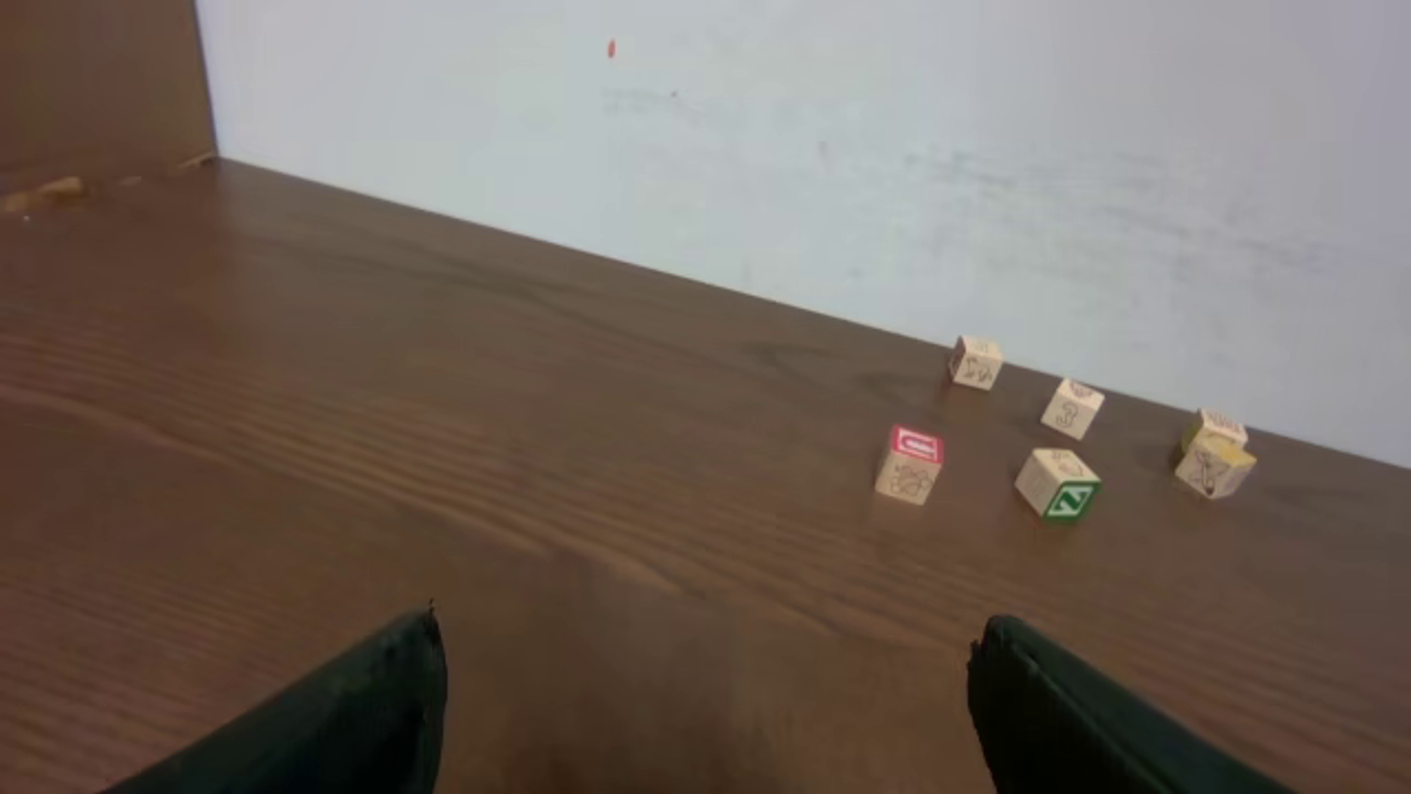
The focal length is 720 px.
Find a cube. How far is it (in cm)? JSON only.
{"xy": [1054, 484], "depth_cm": 42.0}
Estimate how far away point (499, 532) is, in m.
0.337
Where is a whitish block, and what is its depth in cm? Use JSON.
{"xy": [1074, 404], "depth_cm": 50.8}
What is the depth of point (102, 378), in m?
0.372
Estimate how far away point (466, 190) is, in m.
0.624
